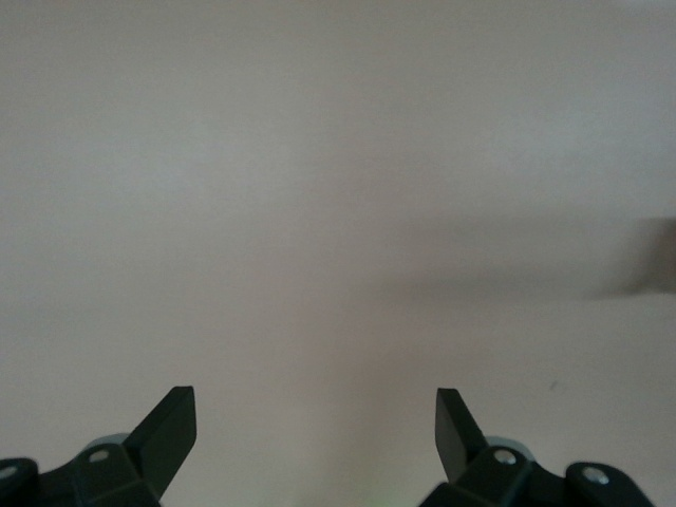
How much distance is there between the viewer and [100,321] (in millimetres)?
631

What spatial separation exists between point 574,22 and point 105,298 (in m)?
0.798

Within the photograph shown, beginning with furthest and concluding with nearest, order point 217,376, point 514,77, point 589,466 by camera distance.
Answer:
1. point 217,376
2. point 514,77
3. point 589,466

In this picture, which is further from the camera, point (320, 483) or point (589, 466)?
point (320, 483)

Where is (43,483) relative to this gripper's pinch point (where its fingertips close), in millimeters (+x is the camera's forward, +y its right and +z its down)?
(-62, -65, -6)

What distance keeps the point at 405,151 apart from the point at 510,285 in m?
0.263

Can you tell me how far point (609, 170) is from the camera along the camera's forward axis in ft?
1.992

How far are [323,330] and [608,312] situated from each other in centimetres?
45.2

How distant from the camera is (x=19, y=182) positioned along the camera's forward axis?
1.951 ft

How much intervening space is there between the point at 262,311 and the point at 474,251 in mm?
338

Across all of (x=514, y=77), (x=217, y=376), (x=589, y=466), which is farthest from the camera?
(x=217, y=376)

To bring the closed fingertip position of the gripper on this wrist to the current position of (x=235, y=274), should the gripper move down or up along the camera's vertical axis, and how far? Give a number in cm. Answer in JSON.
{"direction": "up", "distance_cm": 3.8}

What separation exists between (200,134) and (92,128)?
6.10 inches

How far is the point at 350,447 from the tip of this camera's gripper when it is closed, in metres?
0.566

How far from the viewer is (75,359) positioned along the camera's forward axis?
2.099 ft

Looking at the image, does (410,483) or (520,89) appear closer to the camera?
(520,89)

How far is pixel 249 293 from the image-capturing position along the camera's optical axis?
628mm

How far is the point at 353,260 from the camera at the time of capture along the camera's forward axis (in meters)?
0.622

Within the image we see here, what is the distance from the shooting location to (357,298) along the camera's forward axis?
0.632 meters

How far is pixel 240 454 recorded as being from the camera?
672mm

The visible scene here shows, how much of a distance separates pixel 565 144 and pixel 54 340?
2.740ft

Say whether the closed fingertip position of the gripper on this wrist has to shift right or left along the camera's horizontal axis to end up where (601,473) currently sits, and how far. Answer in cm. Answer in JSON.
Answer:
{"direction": "right", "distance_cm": 7.1}

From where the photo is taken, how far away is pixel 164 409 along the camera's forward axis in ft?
0.427

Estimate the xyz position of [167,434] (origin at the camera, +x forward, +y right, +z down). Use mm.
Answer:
(128, -55, 56)

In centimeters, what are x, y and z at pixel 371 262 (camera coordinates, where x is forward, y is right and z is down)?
(62.3, 4.5, 0.7)

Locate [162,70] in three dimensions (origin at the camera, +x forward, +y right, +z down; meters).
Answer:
(0.574, -0.253, -0.265)
